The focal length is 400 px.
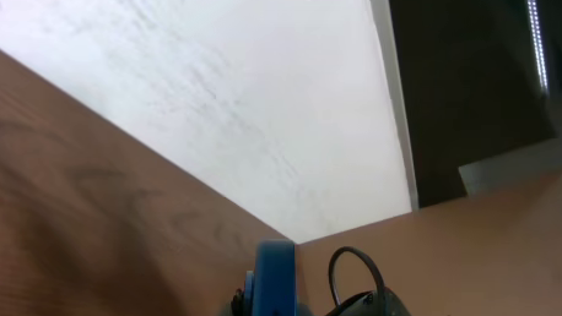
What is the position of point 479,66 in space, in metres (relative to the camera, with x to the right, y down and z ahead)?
(0.305, -0.140, 0.632)

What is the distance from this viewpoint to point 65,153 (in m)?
0.430

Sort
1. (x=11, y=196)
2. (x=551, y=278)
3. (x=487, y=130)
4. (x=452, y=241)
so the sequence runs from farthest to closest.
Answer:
1. (x=452, y=241)
2. (x=551, y=278)
3. (x=487, y=130)
4. (x=11, y=196)

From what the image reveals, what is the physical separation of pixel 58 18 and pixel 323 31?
10.81 inches

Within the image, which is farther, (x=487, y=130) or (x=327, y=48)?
(x=487, y=130)

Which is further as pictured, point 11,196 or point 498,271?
point 498,271

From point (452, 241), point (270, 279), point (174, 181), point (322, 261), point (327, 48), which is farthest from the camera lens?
point (322, 261)

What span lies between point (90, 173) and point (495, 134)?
0.773 meters

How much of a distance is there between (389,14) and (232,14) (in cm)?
18.5

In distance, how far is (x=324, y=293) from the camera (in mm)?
1131

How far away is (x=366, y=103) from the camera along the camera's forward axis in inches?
24.41

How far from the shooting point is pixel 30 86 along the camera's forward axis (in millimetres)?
415

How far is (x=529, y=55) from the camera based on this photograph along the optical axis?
0.634 meters

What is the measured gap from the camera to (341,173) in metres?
0.827

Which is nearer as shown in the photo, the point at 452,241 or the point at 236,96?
the point at 236,96

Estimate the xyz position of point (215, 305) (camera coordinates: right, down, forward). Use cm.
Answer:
(-10.7, 24.0, 63.0)

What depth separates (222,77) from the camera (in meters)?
0.498

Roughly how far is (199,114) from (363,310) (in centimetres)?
36.2

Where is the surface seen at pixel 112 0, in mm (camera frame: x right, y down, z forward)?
(-157, -147, 374)

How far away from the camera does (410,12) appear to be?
0.512 meters

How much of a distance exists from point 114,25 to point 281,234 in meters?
0.804

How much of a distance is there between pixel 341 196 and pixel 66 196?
0.647 metres

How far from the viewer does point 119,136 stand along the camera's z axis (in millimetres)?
538
